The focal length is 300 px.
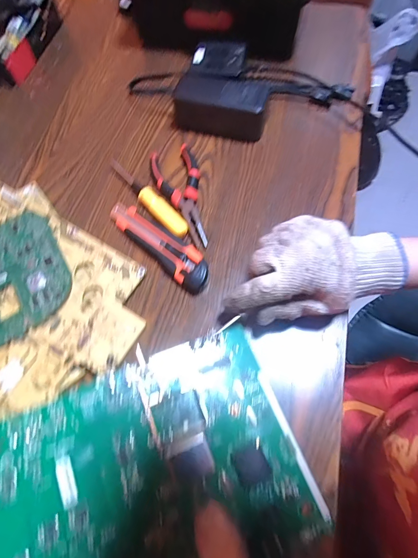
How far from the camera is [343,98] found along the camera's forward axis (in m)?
0.449

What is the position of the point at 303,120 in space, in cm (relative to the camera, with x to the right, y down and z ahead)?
(14.2, -23.8, 45.1)

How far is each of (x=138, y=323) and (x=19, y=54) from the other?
0.524 m

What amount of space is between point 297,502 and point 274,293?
152 mm

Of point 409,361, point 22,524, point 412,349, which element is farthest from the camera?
point 412,349

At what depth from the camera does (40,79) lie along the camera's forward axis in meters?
0.513

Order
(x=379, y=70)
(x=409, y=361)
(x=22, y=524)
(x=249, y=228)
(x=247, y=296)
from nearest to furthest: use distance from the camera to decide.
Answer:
1. (x=22, y=524)
2. (x=247, y=296)
3. (x=249, y=228)
4. (x=409, y=361)
5. (x=379, y=70)

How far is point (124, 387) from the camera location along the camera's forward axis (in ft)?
0.695

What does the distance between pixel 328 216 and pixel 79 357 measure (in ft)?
1.101

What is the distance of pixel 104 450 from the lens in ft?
0.636

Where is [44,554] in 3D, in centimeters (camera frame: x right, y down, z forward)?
(-9.2, 15.4, 16.8)

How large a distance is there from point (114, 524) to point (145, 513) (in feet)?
0.059

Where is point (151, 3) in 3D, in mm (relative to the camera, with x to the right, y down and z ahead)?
(-103, -491, 536)

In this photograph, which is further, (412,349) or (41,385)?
(412,349)

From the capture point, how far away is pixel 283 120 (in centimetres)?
44.9

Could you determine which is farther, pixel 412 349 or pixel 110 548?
pixel 412 349

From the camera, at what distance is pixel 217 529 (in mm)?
168

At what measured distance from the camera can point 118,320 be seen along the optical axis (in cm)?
32.6

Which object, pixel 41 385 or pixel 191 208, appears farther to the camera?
pixel 191 208

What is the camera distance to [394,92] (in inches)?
53.34

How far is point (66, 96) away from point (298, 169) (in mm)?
400

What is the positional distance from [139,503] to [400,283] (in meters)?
0.273

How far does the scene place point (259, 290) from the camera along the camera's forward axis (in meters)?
0.272
